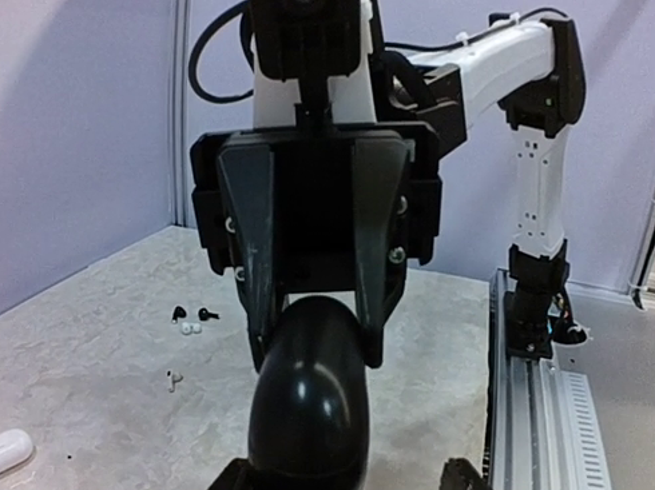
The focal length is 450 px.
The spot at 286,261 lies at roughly 18.6 cm from the camera.
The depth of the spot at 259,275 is 12.3 cm.
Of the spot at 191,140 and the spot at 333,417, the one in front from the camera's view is the spot at 333,417.
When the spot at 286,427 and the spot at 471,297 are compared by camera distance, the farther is the spot at 471,297.
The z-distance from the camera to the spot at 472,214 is 84.6 cm.
